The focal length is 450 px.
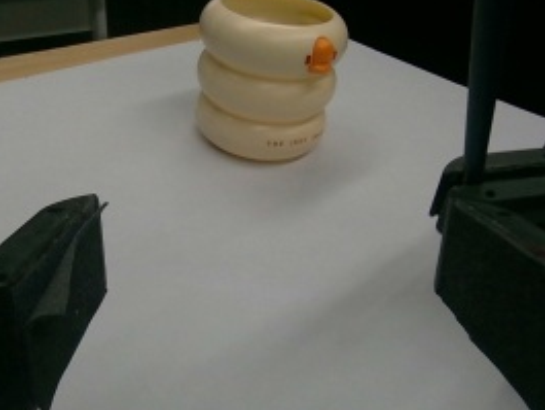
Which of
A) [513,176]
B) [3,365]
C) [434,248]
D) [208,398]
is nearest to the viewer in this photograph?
[3,365]

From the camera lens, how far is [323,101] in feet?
1.035

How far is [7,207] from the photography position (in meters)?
0.255

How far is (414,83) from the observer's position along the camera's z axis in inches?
19.69

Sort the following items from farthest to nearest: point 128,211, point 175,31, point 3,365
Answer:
point 175,31
point 128,211
point 3,365

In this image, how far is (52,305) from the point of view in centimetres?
6.8

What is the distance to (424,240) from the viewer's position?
0.971 ft

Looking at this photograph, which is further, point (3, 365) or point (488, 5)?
point (488, 5)

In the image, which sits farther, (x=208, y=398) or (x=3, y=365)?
(x=208, y=398)

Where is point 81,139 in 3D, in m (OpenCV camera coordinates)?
(-0.143, -0.049, 0.321)

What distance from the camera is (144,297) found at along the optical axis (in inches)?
8.80

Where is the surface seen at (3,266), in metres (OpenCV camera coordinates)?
(-0.041, 0.009, 0.064)

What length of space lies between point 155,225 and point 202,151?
0.089 m

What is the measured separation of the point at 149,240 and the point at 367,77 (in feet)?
1.103

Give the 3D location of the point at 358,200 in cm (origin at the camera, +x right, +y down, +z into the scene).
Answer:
(5.9, -0.3, 31.8)

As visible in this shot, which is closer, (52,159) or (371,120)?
(52,159)

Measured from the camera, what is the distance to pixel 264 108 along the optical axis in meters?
0.297

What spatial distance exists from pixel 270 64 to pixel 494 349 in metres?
0.228

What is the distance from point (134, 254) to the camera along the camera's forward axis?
0.799 ft

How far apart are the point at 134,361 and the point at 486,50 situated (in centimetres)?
17.8

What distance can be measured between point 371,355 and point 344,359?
14 millimetres

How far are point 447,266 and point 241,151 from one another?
0.235m

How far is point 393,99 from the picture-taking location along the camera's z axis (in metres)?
0.457
